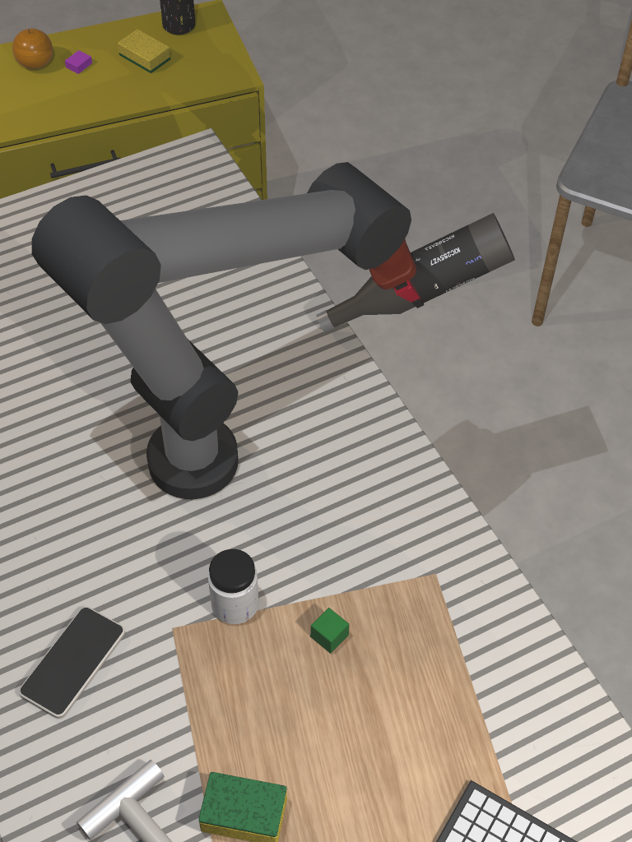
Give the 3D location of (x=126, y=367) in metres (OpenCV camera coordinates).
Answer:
(-0.283, -0.079, 1.898)

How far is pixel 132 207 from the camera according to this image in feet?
6.88

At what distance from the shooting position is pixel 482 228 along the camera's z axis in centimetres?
183.2

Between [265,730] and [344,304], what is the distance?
0.66 meters

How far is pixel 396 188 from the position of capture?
341.8cm

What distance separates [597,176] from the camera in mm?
2790

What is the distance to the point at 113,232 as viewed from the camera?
4.392 feet

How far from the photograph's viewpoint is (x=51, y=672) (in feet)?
5.25

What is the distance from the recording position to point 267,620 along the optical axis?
1654 mm

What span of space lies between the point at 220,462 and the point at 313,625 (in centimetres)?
28.0

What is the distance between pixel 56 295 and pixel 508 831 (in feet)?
3.44

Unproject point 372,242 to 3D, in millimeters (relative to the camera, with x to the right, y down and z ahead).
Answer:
(71, -225, 1604)

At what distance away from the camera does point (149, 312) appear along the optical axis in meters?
1.44

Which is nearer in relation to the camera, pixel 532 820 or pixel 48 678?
pixel 532 820

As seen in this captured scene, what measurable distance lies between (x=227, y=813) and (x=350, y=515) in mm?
454

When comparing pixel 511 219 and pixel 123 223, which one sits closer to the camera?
pixel 123 223

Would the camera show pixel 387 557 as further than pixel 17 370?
No
